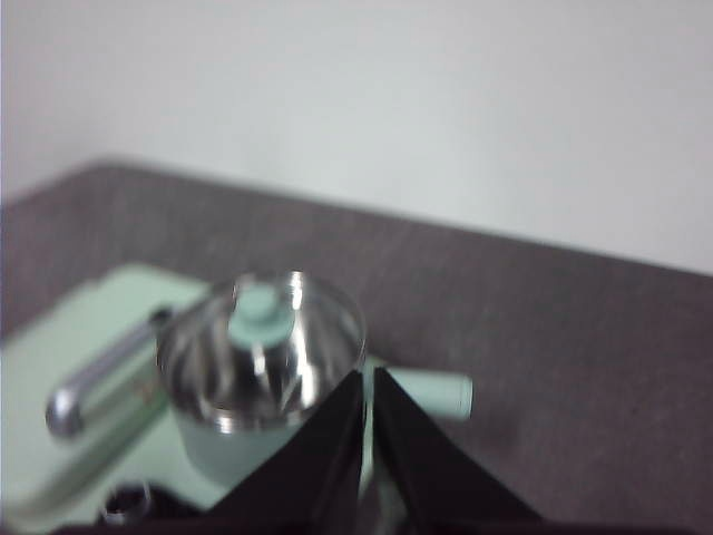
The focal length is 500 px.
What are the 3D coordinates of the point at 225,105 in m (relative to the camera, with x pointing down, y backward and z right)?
(-0.275, -0.862, -0.239)

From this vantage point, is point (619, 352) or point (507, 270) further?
point (507, 270)

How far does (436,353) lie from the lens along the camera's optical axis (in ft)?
1.895

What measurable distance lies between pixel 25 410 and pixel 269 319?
222mm

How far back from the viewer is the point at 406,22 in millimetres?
672

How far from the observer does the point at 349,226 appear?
813mm

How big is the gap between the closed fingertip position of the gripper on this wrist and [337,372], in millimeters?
276

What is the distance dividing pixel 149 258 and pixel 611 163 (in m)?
0.658

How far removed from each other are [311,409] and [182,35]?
71.5 centimetres

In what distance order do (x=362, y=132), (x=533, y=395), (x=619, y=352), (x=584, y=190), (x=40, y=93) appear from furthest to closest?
(x=40, y=93), (x=362, y=132), (x=584, y=190), (x=619, y=352), (x=533, y=395)

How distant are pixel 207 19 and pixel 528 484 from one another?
2.517ft

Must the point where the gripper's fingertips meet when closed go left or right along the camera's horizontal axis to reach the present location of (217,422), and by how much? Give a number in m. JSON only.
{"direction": "left", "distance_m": 0.097}

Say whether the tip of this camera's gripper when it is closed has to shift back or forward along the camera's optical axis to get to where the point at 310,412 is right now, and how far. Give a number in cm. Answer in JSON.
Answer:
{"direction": "forward", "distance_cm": 21.2}

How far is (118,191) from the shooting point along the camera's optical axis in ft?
3.037

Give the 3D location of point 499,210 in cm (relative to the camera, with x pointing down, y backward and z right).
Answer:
(-8.5, -77.0, 20.6)

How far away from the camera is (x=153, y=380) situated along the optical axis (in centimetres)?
43.2

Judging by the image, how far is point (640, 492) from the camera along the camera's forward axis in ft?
1.442

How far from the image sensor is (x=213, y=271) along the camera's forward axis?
713 mm

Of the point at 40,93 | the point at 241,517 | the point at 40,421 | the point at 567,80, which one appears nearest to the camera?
the point at 241,517

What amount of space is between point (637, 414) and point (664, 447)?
40mm

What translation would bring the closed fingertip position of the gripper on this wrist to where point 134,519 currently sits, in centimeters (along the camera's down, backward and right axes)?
(14.4, -22.1, -15.9)

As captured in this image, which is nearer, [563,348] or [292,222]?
[563,348]

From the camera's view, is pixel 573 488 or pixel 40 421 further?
pixel 573 488

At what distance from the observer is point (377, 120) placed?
771mm

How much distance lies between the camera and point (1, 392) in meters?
0.421

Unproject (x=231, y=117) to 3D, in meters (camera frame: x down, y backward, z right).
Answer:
(-0.257, -0.873, -0.232)

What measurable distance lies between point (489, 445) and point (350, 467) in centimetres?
42.3
